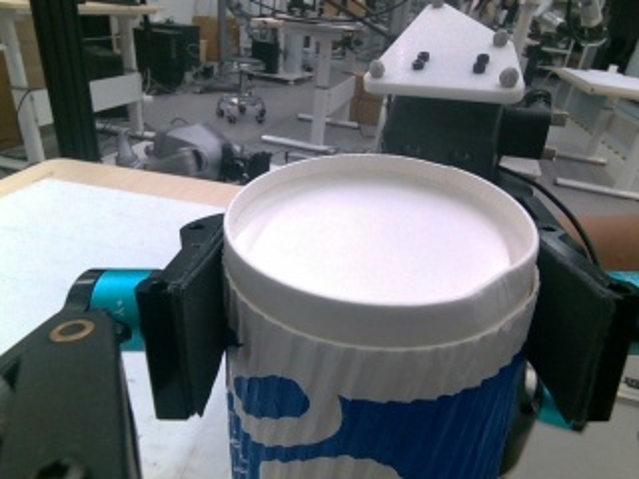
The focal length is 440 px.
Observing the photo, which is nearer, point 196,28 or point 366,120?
point 366,120

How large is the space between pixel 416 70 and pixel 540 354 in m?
0.11

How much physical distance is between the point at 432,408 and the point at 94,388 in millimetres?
50

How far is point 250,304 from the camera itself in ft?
0.25

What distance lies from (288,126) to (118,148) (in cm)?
132.6

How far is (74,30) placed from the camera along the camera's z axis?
1.16 m

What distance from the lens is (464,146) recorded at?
0.16 metres

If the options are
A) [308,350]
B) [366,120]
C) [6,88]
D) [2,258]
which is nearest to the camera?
[308,350]

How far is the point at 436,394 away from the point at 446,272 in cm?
2.1

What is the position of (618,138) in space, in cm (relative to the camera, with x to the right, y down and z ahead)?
(239.5, -80.9, 340.2)

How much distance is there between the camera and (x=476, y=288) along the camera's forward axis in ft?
0.22

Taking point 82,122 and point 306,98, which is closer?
point 82,122

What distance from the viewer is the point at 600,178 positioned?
9.998 feet

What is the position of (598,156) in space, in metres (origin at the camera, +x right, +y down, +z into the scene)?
(2.245, -0.667, 3.424)

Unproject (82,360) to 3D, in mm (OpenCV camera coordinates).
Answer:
(-33, 17, 61)

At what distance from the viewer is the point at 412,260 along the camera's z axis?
0.08 metres

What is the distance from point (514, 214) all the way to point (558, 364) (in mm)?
31

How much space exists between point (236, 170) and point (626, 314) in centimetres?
199.7

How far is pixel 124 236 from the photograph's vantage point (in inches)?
17.54

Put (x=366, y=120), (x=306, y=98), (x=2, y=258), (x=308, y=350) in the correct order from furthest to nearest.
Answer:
1. (x=306, y=98)
2. (x=366, y=120)
3. (x=2, y=258)
4. (x=308, y=350)

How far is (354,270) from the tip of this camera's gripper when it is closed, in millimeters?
36

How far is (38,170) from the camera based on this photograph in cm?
61.2

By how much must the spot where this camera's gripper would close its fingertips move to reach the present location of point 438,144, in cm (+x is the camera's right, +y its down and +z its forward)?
(3.3, -4.3, 4.7)

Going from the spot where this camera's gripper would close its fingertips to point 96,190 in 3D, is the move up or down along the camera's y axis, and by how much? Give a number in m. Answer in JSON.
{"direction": "up", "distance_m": 0.067}

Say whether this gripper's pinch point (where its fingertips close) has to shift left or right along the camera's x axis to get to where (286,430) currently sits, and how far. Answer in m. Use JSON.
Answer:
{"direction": "left", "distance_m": 0.018}

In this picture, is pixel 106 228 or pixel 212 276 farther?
pixel 106 228

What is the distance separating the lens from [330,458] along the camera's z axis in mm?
76
